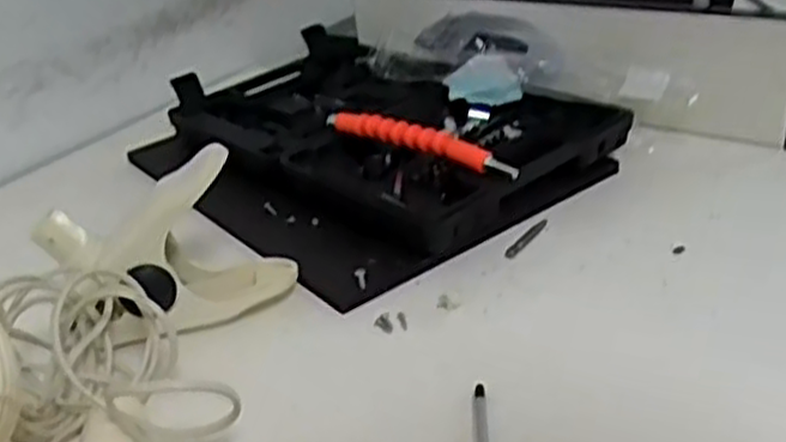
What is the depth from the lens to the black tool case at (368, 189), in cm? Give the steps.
Edges: (171, 78), (578, 193)
Real size across the view: about 34.5 cm
Size in pixels = sqrt((578 - 171)^2 + (193 - 78)^2) = 423 px
Focal length: about 850 px
Depth = focal length * real size / size in pixels = 850 * 34.5 / 423 = 69.3 cm
